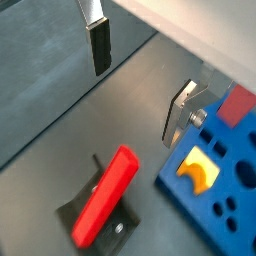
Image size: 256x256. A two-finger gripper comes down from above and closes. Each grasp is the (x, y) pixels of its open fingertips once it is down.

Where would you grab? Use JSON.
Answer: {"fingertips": [[185, 190], [210, 159]]}

